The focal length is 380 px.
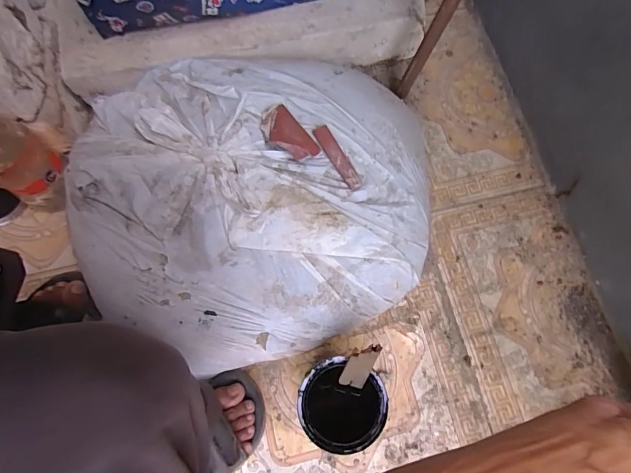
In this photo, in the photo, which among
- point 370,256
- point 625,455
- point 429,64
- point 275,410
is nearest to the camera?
point 625,455

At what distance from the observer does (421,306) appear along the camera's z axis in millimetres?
586

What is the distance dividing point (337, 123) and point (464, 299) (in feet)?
1.09

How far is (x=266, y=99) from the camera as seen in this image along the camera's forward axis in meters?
0.55

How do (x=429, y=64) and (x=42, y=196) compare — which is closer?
(x=42, y=196)

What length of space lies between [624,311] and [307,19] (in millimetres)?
658

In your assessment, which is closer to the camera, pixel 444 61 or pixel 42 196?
pixel 42 196

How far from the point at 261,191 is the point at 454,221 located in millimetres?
325

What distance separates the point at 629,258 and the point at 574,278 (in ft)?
0.31

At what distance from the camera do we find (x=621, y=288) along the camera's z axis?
527 millimetres

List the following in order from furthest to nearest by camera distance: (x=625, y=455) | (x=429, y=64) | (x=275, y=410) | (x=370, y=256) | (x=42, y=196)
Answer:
(x=429, y=64) > (x=42, y=196) > (x=275, y=410) > (x=370, y=256) > (x=625, y=455)

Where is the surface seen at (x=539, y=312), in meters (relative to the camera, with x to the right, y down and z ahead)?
(0.349, 0.118, 0.578)

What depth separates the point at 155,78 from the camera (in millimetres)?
587

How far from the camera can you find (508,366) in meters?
0.56

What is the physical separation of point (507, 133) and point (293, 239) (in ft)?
1.49

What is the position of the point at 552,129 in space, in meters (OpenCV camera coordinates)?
(0.390, -0.177, 0.613)

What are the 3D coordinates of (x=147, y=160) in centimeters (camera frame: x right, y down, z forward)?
(-23.5, -10.7, 54.4)

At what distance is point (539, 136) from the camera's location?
642 millimetres

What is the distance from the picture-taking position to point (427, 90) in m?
0.69

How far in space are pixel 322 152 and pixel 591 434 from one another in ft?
1.39

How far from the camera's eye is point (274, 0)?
2.016ft

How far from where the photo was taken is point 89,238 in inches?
21.18

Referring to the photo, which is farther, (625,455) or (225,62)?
(225,62)
